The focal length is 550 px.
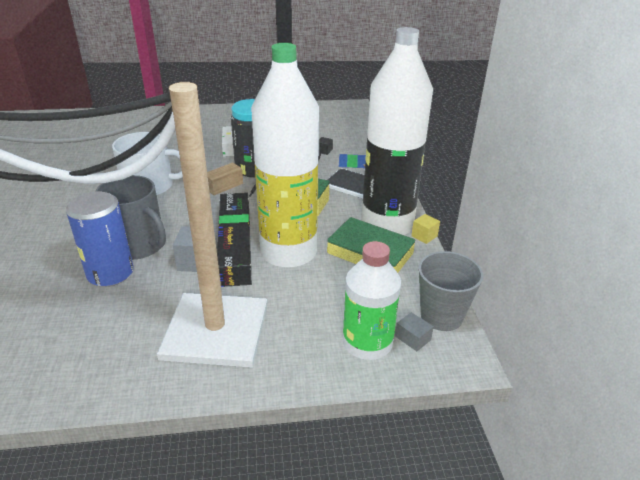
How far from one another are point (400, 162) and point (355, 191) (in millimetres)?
188

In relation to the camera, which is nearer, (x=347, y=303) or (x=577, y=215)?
(x=347, y=303)

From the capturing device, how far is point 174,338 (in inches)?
26.87

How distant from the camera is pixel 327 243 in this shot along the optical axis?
0.839m

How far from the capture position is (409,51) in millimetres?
741

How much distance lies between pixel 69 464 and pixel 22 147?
2.701 ft

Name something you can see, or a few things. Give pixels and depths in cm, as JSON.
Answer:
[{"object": "bottle", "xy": [286, 162], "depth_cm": 71.9}, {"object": "can", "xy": [100, 238], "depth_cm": 72.9}]

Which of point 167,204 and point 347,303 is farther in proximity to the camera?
point 167,204

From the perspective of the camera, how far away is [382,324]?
0.646 m

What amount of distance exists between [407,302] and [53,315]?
0.477m

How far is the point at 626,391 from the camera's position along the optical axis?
903 millimetres

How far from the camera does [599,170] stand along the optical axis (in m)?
0.939

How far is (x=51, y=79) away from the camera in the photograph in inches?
103.75

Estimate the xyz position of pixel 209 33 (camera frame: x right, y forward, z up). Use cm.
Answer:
(-76.8, 383.2, 143.5)

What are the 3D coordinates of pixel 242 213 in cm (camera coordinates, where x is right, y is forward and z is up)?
(-12.2, 87.0, 4.2)

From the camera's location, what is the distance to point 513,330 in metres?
1.302

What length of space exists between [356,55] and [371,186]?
3.383 m

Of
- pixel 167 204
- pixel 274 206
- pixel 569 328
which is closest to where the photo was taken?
pixel 274 206
